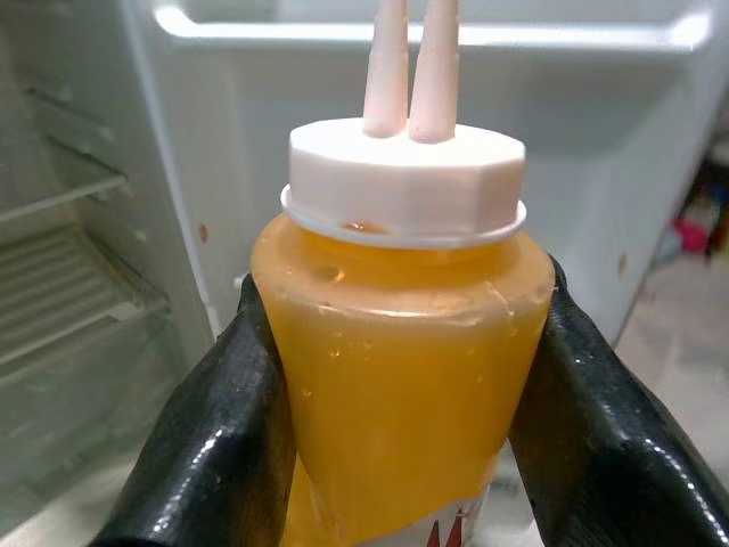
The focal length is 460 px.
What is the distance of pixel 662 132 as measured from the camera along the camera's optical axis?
0.842 ft

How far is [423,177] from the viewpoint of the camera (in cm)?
5.5

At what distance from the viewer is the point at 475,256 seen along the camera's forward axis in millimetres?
64

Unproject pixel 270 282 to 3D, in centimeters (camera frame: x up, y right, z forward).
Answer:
(-0.2, -1.3, 6.4)

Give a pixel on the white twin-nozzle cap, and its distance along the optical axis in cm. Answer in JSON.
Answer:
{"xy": [404, 171], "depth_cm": 5.5}

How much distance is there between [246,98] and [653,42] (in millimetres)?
253

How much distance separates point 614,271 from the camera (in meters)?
0.303

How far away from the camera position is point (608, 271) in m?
0.308

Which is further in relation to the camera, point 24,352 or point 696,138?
point 24,352

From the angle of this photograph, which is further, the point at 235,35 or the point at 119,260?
the point at 119,260

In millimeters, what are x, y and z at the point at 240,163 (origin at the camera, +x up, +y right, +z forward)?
(82, -96, 362)

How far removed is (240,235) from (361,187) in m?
0.356

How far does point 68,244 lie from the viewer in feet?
2.407

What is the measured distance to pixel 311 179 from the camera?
6.1 cm

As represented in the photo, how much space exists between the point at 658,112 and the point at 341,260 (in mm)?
274

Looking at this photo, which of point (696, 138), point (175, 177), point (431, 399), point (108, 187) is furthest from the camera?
point (108, 187)

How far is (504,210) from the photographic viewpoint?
0.062 meters

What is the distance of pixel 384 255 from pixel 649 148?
10.86 inches
